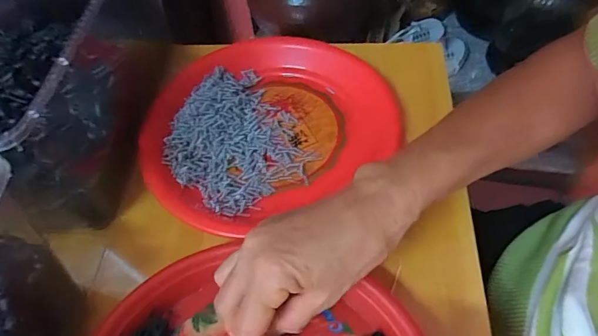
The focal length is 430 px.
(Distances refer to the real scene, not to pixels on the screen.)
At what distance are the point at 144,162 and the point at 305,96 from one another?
17.0cm

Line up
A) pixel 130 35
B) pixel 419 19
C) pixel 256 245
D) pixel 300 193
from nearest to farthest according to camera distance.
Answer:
pixel 256 245 < pixel 300 193 < pixel 130 35 < pixel 419 19

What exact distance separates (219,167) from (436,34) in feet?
2.71

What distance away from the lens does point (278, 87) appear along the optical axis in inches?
17.40

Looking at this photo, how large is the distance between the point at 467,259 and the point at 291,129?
19.2 centimetres

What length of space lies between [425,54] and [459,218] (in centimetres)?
21.0

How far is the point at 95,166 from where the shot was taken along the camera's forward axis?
1.135 feet

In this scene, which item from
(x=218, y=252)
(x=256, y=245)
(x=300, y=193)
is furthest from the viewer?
(x=300, y=193)

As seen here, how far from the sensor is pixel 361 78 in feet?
1.40

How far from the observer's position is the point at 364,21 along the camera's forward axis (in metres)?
1.03

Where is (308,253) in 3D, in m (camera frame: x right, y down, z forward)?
(0.005, 0.049, 0.244)

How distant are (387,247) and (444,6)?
40.96 inches

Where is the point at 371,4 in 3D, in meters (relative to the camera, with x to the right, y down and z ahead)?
(0.175, -0.392, 1.024)

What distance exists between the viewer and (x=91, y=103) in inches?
13.57

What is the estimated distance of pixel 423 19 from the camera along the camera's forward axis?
1.13m

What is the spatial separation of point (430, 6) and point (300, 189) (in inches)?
36.48

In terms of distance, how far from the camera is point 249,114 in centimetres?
41.6

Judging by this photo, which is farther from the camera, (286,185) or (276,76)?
(276,76)

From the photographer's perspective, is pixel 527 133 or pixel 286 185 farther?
pixel 286 185

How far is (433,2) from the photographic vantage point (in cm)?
110.5

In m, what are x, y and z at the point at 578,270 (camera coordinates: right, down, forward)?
(0.181, 0.066, 0.276)

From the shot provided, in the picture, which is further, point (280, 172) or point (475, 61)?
point (475, 61)

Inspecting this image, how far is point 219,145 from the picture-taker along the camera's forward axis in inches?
15.30
